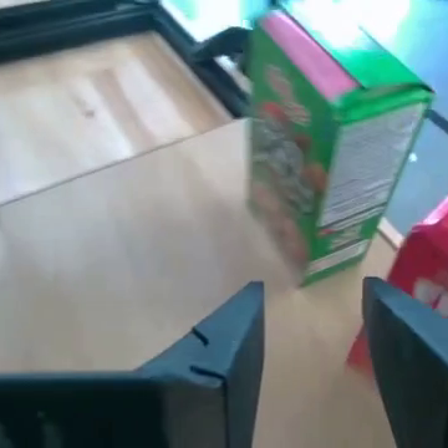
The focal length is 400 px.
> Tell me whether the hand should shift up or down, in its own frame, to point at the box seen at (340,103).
Up.
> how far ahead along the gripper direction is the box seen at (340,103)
4.4 centimeters forward.
